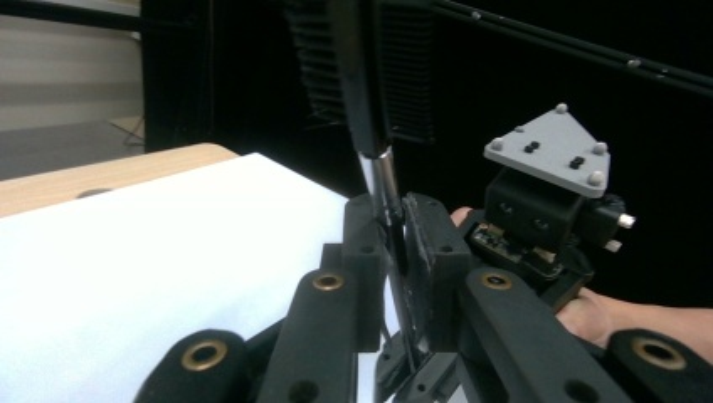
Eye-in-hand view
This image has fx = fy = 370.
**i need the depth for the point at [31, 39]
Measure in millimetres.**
1174mm

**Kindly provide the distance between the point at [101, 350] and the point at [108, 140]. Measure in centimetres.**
191.0cm

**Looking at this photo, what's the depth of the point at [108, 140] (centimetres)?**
179.4cm

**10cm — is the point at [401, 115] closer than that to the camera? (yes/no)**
yes

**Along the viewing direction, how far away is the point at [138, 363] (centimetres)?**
25.4cm

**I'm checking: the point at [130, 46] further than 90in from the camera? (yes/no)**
no

